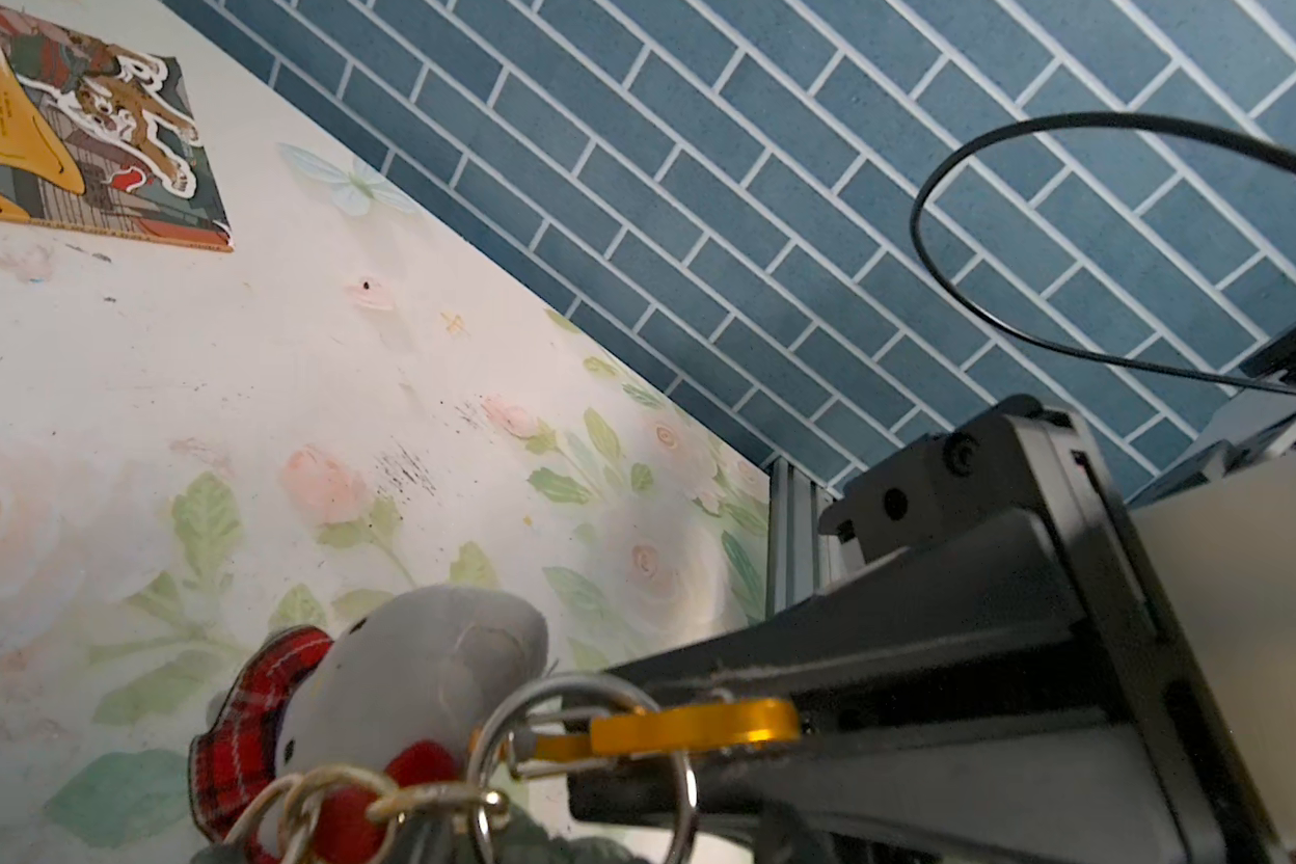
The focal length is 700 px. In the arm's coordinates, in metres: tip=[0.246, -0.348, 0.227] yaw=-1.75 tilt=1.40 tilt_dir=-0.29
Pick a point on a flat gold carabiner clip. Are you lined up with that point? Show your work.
Flat gold carabiner clip: at (689, 727)
Where the gripper would land if lowered vertically: (553, 856)
Error right in the picture ≈ 0.007 m
Error up in the picture ≈ 0.009 m
Picture right, in the arm's axes = (cos(yaw), sin(yaw)) = (cos(-1.75), sin(-1.75)) = (-0.178, -0.984)
Picture up, in the arm's axes = (-sin(yaw), cos(yaw)) = (0.984, -0.178)
Move = error right * picture right + error up * picture up = 0.007 * (-0.178, -0.984) + 0.009 * (0.984, -0.178) = (0.008, -0.008) m
New position = tip + move = (0.246, -0.348) + (0.008, -0.008) = (0.254, -0.356) m
Length of the move = sqrt(0.008^2 + (-0.008)^2) = 0.011 m
Lined up (within 0.02 m)? 0.011 < 0.02, so yes
